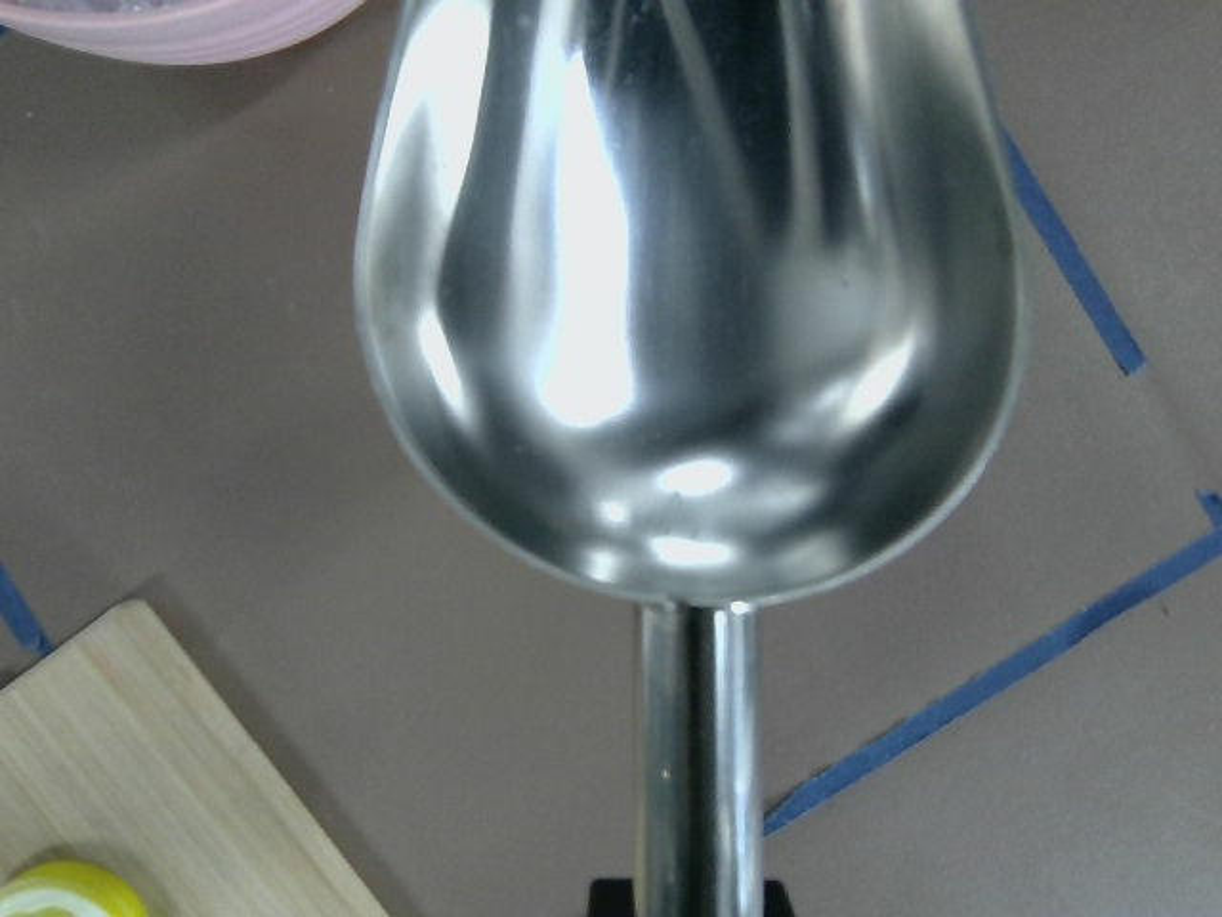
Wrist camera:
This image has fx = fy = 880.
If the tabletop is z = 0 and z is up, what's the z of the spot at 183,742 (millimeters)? 16
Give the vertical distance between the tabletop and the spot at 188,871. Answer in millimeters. 17
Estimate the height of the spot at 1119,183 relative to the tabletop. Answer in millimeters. 0
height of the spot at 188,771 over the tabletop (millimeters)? 17
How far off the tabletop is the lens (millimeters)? 325
